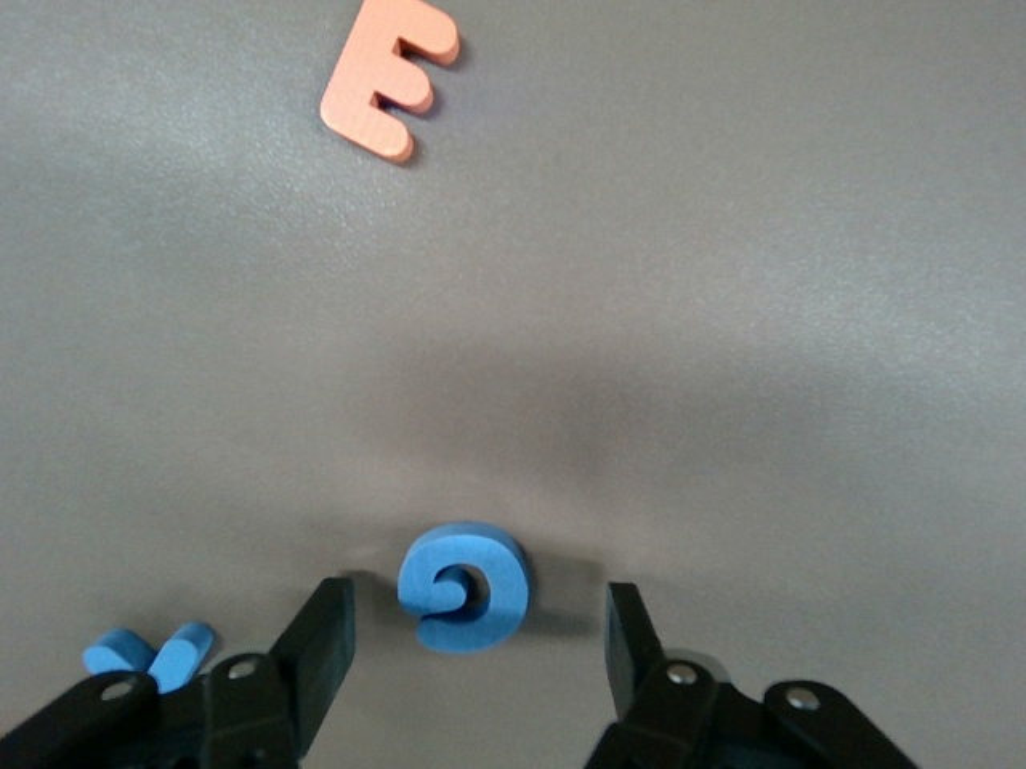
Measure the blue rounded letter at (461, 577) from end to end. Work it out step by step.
True size ≈ 3.3 cm
Edge pixels: (436, 527), (494, 644)
Apparent size = sqrt((494 - 436)^2 + (644 - 527)^2) = 131 px
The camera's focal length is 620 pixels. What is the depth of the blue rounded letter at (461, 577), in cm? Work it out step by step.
Distance from the camera = focal length * true size / apparent size = 620 * 3.3 / 131 = 15.6 cm
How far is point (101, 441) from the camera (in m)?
0.151
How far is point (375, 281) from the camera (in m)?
0.146
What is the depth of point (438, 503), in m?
0.155
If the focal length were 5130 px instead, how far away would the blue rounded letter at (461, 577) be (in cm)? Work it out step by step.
Distance from the camera = focal length * true size / apparent size = 5130 * 3.3 / 131 = 129.2 cm
